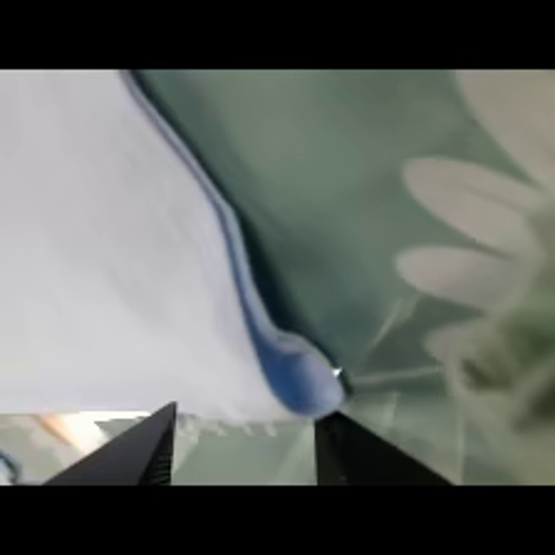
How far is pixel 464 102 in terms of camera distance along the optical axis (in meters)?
0.10

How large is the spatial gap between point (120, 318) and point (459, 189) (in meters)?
0.14

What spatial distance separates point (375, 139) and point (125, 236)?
0.09 m

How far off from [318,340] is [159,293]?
0.192 ft

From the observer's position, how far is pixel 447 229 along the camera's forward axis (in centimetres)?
11.7

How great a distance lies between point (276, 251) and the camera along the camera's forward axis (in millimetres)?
149

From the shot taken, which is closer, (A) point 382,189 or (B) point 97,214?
(A) point 382,189

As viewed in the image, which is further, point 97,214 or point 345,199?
point 97,214

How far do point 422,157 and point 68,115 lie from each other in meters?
0.10

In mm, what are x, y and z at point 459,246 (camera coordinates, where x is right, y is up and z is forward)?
(45, 13, 118)

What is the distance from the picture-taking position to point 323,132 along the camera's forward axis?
121 millimetres

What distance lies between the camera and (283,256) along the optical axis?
148mm

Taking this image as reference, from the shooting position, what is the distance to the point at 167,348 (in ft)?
0.68

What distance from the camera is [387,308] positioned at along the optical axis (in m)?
0.14

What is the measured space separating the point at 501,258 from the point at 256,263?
6.4 centimetres

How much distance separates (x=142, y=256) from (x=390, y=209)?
8.9 centimetres

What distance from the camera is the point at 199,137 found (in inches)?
5.57

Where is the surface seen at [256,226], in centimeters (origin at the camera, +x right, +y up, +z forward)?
(0.4, 2.1, 14.8)

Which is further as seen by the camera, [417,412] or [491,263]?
[417,412]

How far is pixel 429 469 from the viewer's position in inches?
5.49

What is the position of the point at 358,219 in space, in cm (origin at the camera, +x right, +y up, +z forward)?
(2.6, 2.0, 12.8)
